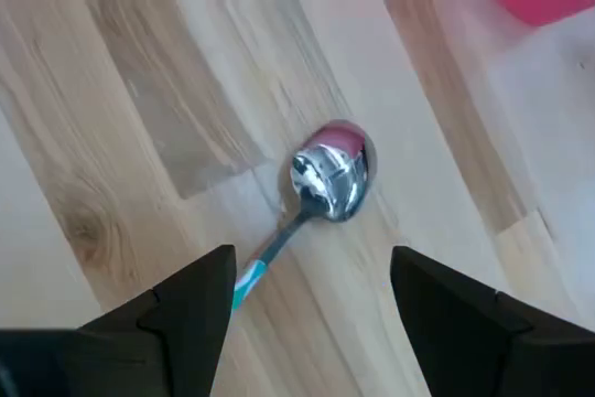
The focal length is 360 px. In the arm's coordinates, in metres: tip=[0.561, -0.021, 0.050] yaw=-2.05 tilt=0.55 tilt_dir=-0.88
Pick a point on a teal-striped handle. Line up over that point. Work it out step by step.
Teal-striped handle: at (256, 271)
Spot straight below the gripper: (284, 258)
Offset right in the image: about -0.012 m
Offset up in the image: about -0.006 m
Image right, in the arm's axes = (cos(yaw), sin(yaw)) = (cos(-2.05), sin(-2.05)) = (-0.461, -0.887)
Image up, in the arm's axes = (-sin(yaw), cos(yaw)) = (0.887, -0.461)
Move = offset right * image right + offset up * image up = -0.012 * (-0.461, -0.887) + (-0.006) * (0.887, -0.461) = (0.000, 0.013) m
Target = tip + move = (0.561, -0.021) + (0.000, 0.013) = (0.561, -0.008) m
Length of the move = sqrt(0.000^2 + 0.013^2) = 0.013 m
Lined up before the move (within 0.02 m)? 0.013 < 0.02, so yes
